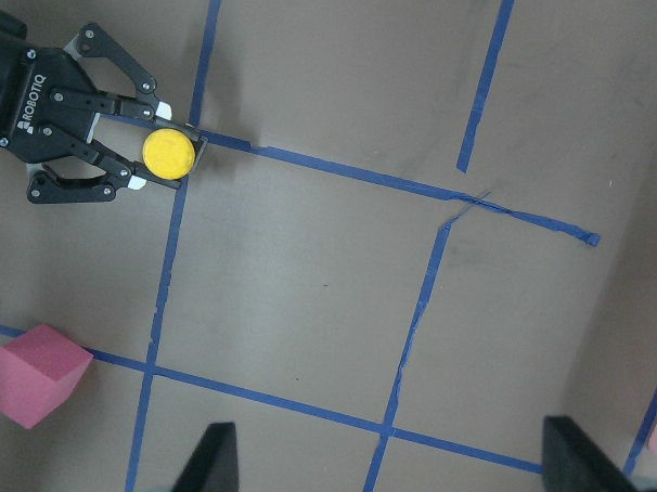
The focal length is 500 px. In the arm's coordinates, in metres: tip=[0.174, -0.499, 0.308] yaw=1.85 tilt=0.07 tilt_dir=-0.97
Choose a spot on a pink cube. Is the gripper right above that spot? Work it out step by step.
Pink cube: at (41, 364)
Where the gripper would land: (386, 270)
Gap right in the image ~ -0.316 m
Gap up in the image ~ -0.078 m
Image right, in the arm's axes = (cos(yaw), sin(yaw)) = (cos(1.85), sin(1.85)) = (-0.276, 0.961)
Image up, in the arm's axes = (-sin(yaw), cos(yaw)) = (-0.961, -0.276)
Move = gap right * image right + gap up * image up = -0.316 * (-0.276, 0.961) + (-0.078) * (-0.961, -0.276) = (0.162, -0.282) m
Target = tip + move = (0.174, -0.499) + (0.162, -0.282) = (0.336, -0.781) m
Length of the move = sqrt(0.162**2 + (-0.282)**2) = 0.325 m
Lined up (within 0.02 m)? 0.325 >= 0.02, so no
